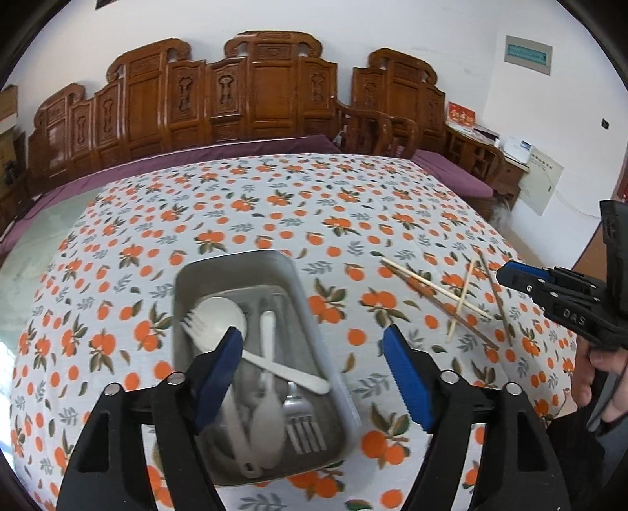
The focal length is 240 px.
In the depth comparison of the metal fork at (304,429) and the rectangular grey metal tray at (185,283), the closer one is the metal fork.
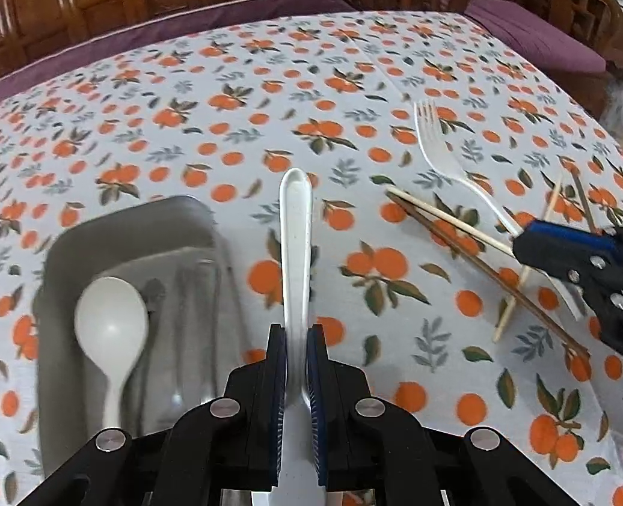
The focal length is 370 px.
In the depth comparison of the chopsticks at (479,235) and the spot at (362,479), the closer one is the spot at (362,479).
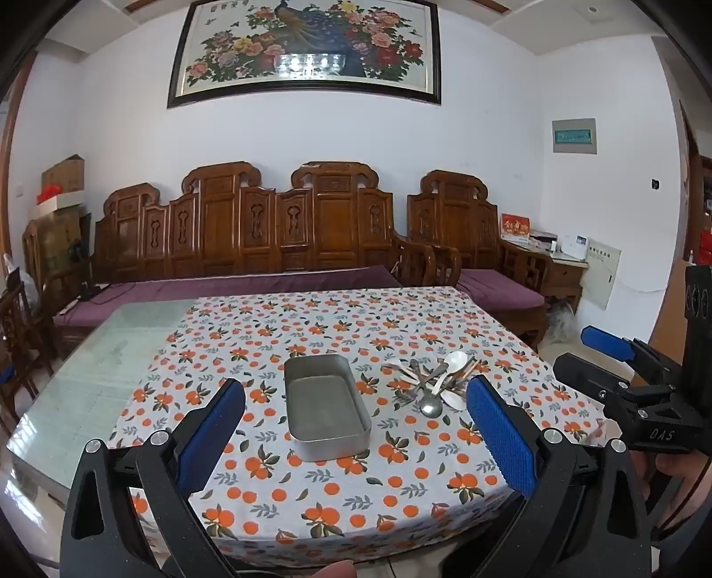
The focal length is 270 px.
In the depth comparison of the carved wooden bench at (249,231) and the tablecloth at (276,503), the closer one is the tablecloth.
